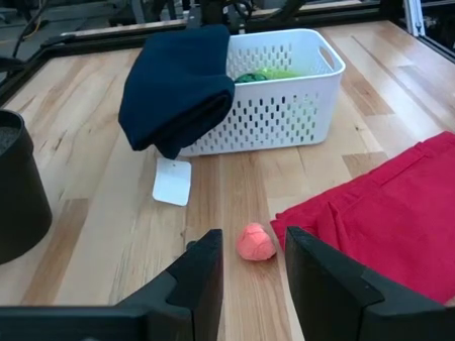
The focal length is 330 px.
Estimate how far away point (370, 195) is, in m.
0.29
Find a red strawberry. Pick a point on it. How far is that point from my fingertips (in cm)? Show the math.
Where the fingertips would meet: pixel (251, 242), depth ~ 11.0 cm
Red strawberry: pixel (256, 242), depth ~ 25.6 cm
Forward = object depth - fingertip depth = 25.6 - 11.0 = 14.6 cm
Right of the fingertips ~ 1.7 cm
Down from the fingertips ~ 2.6 cm
Distance = sqrt(forward**2 + right**2 + down**2) = sqrt(14.6**2 + 1.7**2 + 2.6**2) = 14.9 cm
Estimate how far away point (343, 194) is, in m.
0.30
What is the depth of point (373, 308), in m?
0.06
